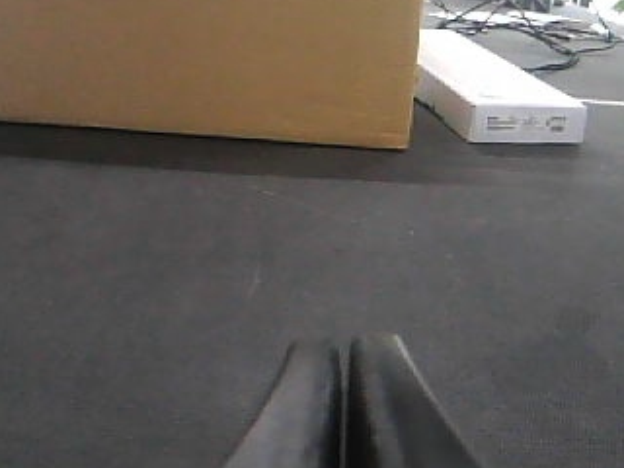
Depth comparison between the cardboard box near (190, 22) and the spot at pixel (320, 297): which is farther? the cardboard box near (190, 22)
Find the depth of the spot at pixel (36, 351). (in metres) That's 0.55 m.
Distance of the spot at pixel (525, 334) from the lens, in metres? Approximately 0.60 m.
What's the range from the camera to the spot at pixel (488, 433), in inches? Around 19 in.
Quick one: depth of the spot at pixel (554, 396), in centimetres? Somewhere near 53 cm.
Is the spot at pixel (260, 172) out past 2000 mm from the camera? No.
